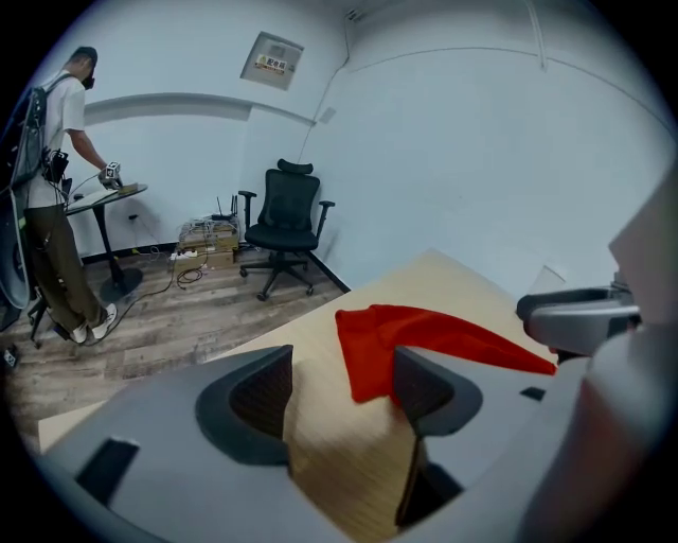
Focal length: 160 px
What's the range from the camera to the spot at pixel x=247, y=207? Roughly 0.99 m.
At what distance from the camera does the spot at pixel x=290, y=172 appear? Roughly 1.34 m.
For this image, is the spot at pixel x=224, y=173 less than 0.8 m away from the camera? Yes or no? No.
